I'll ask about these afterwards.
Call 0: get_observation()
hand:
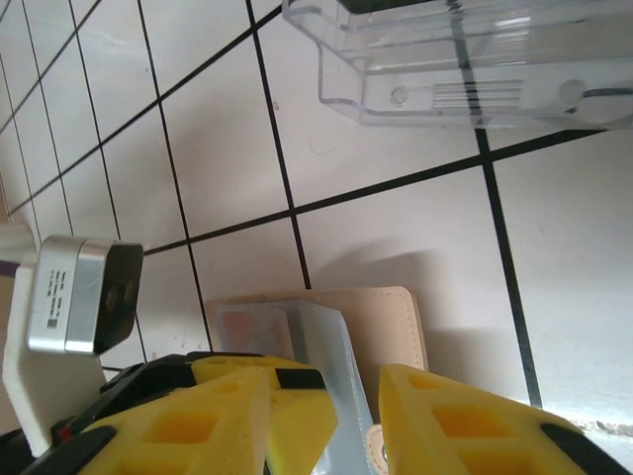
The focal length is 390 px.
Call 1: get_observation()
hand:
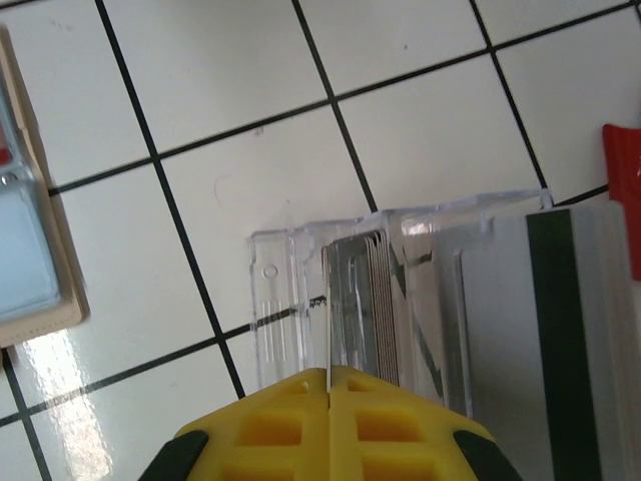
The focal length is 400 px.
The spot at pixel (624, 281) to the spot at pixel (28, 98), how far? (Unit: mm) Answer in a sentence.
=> The vector from the spot at pixel (624, 281) to the spot at pixel (28, 98) has a length of 263 millimetres.
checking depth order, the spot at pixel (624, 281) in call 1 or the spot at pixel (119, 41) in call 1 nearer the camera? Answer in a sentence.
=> From the camera's viewpoint, the closer of the spot at pixel (624, 281) in call 1 and the spot at pixel (119, 41) in call 1 is the spot at pixel (624, 281) in call 1.
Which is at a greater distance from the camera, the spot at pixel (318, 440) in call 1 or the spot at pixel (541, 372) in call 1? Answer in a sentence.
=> As for the spot at pixel (318, 440) in call 1 and the spot at pixel (541, 372) in call 1, the farther away is the spot at pixel (541, 372) in call 1.
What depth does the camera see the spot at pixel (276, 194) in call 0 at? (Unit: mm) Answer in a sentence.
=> Measured from the camera, the spot at pixel (276, 194) in call 0 is 212 millimetres away.
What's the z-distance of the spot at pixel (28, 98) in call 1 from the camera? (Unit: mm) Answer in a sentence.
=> From where the picture was taken, the spot at pixel (28, 98) in call 1 is about 201 millimetres away.
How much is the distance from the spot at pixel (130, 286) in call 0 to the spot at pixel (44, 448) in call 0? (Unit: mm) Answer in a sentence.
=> The actual distance between the spot at pixel (130, 286) in call 0 and the spot at pixel (44, 448) in call 0 is close to 63 millimetres.
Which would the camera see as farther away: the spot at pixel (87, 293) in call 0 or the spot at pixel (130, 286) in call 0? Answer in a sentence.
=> Out of the spot at pixel (87, 293) in call 0 and the spot at pixel (130, 286) in call 0, the one further from the camera is the spot at pixel (130, 286) in call 0.
